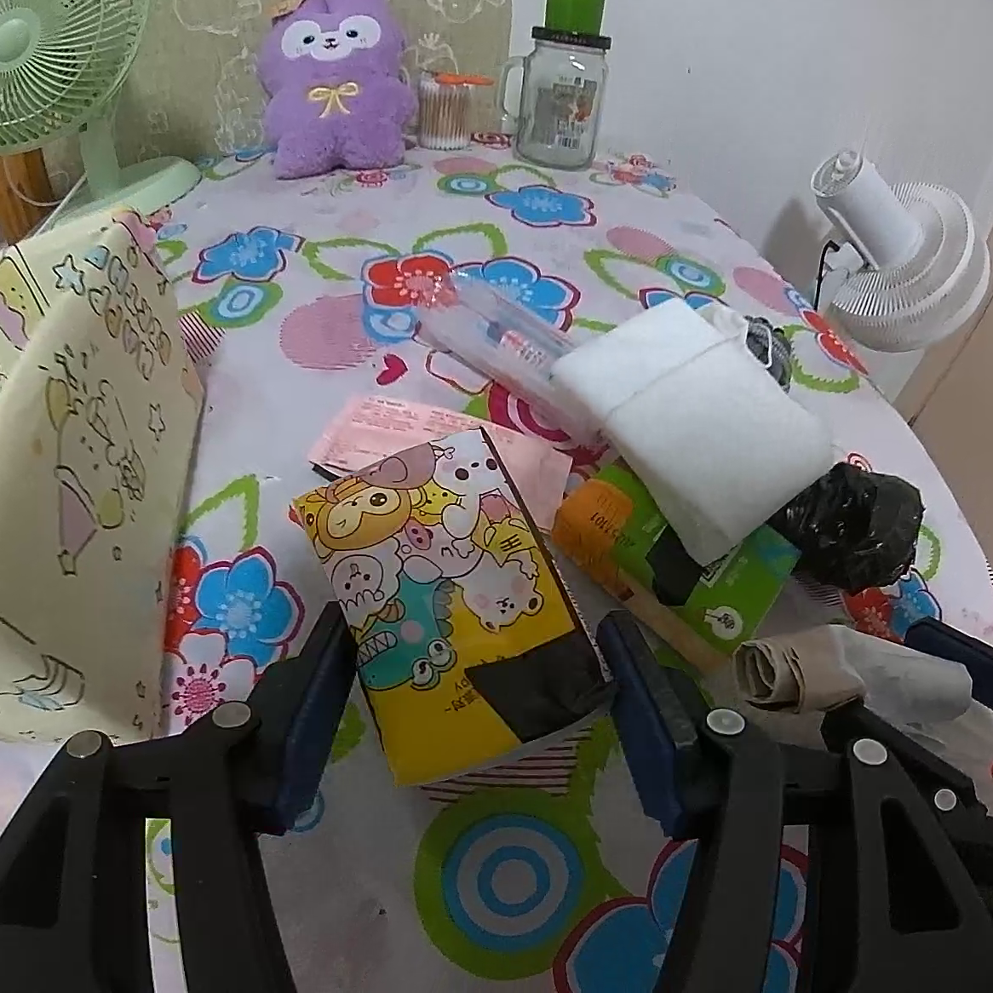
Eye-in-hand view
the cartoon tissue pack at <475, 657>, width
Approx. 44mm
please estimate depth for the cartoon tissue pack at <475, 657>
Approx. 97mm
